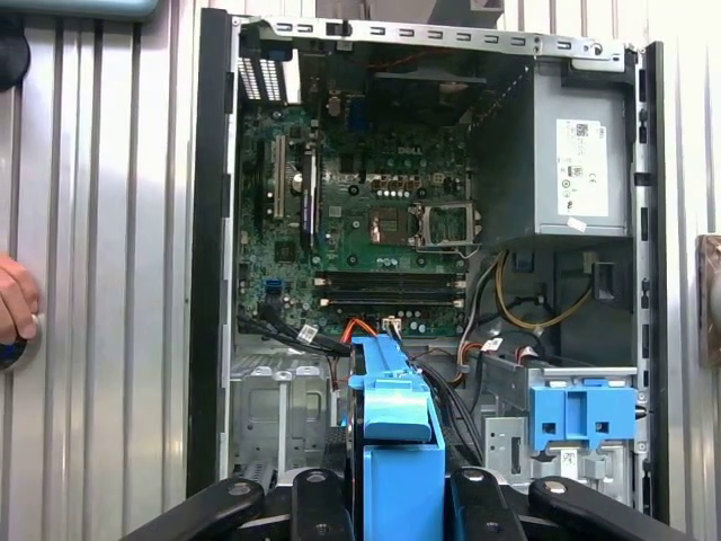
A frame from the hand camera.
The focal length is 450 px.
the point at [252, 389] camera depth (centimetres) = 47.5
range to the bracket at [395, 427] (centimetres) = 11.5
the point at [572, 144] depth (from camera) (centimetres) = 35.7
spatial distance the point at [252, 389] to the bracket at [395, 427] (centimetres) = 38.8
